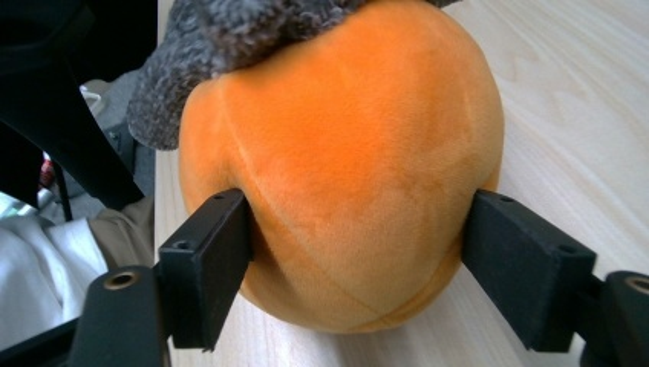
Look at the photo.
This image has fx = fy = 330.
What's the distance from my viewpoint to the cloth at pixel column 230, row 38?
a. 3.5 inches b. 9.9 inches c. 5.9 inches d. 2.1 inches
a
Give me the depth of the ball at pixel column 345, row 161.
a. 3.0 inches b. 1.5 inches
a
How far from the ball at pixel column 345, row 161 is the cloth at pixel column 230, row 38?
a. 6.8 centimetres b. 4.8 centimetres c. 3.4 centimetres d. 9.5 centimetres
b
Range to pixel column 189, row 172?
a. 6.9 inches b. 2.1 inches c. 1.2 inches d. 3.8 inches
d
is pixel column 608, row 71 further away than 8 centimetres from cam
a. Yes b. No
a
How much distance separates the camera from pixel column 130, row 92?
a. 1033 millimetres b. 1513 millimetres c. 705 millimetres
b
